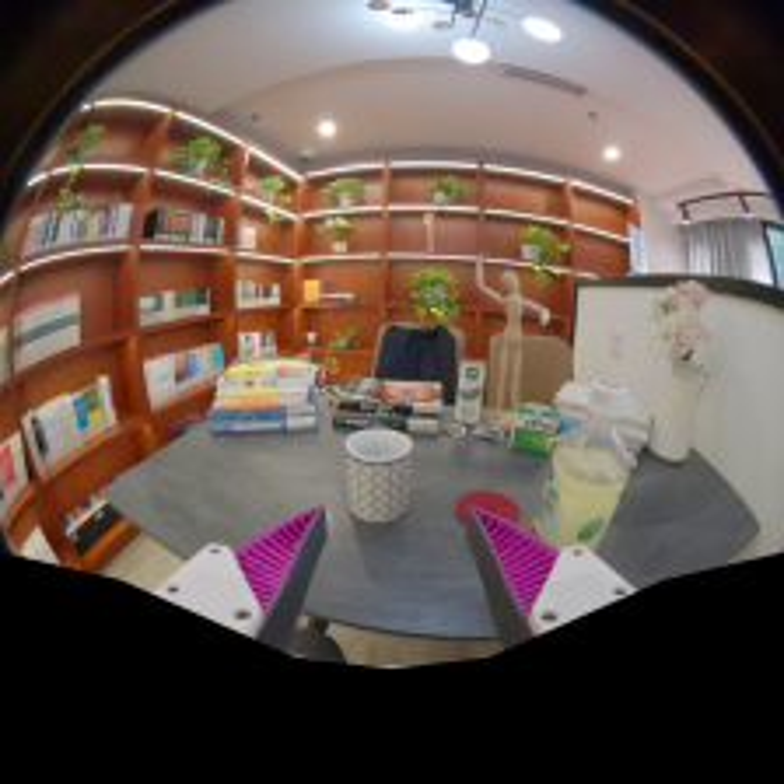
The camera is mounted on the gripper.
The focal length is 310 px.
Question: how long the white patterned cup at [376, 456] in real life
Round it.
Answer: Maybe 0.12 m.

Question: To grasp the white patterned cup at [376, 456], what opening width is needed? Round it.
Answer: About 0.07 m.

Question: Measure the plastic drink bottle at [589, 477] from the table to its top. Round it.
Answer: It's 0.19 m tall.

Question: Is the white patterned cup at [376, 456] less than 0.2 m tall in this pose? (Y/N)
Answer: Y

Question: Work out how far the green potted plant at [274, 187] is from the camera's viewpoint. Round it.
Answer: Approximately 1.90 m.

